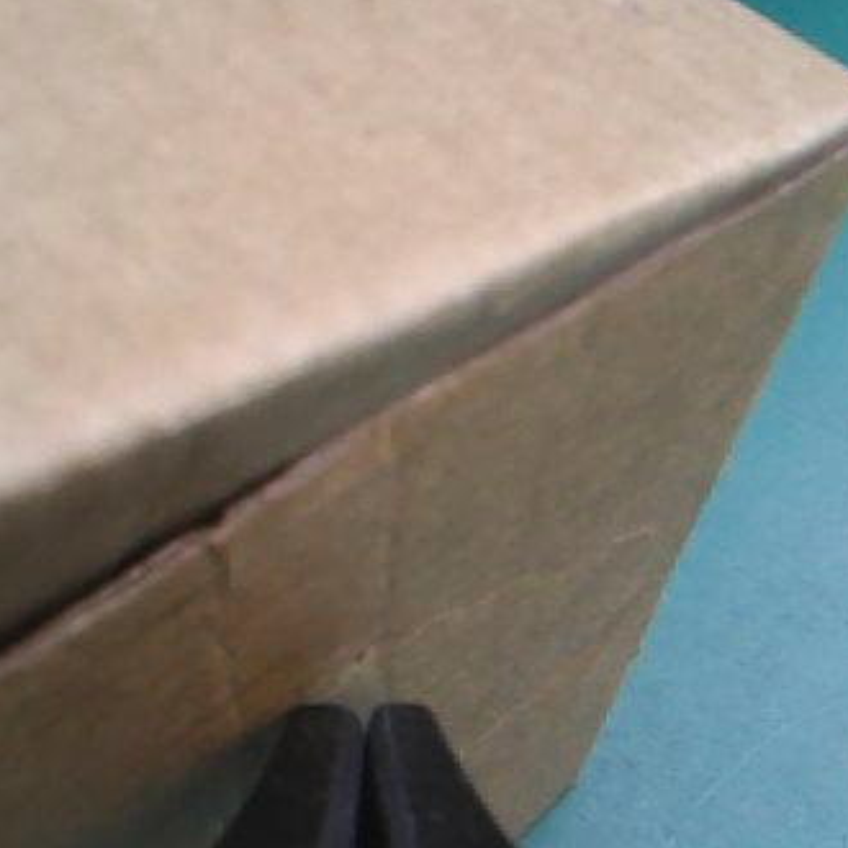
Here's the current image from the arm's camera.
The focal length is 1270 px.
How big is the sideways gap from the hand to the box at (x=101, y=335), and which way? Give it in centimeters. left: 1.7
